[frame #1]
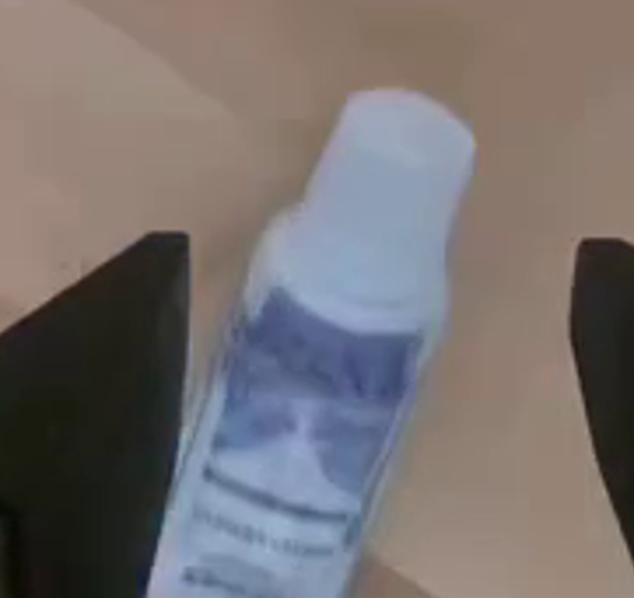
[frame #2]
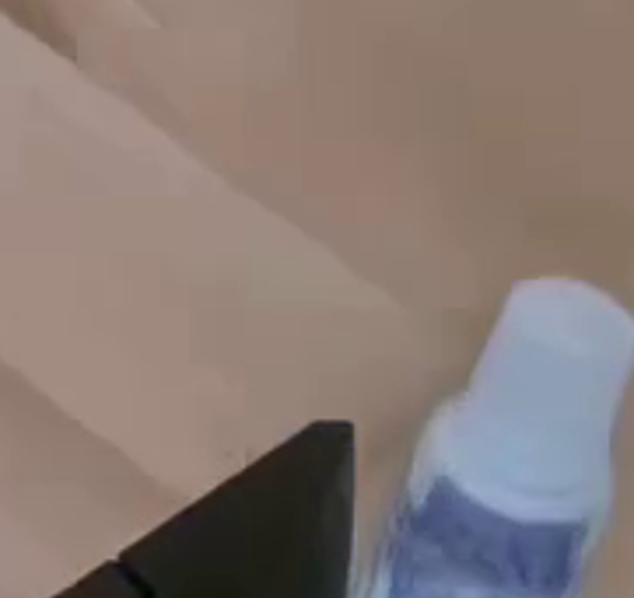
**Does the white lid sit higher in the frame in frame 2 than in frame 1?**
No.

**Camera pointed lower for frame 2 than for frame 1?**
No.

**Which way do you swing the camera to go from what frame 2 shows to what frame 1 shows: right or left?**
Right.

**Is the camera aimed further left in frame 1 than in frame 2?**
No.

